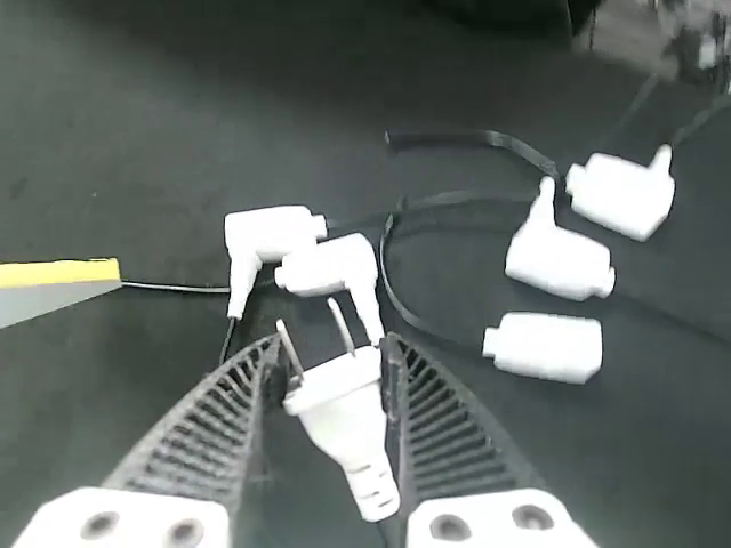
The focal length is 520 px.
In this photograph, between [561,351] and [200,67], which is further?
[200,67]

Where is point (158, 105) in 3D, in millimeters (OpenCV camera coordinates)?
(-138, -111, 359)

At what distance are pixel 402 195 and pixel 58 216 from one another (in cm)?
21.7

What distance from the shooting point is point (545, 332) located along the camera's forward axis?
266 millimetres

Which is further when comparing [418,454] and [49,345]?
[49,345]

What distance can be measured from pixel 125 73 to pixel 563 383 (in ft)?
1.159

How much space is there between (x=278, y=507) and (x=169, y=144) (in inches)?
9.28

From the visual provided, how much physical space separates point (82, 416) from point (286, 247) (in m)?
0.142

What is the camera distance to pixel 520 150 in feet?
1.092

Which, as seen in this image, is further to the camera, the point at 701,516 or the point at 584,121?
the point at 584,121

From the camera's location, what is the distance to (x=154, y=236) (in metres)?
0.320

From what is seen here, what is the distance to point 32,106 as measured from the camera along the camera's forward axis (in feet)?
1.195

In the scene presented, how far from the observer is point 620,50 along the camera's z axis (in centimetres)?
36.0

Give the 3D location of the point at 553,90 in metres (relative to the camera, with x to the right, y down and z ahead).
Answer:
(0.130, -0.118, 0.349)

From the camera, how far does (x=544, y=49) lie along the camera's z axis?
363 millimetres

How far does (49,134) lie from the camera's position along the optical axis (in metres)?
0.354

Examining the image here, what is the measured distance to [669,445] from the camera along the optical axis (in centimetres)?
26.3

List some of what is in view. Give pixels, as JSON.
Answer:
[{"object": "white two-prong plug", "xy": [337, 412]}, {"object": "prongs", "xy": [339, 319]}]
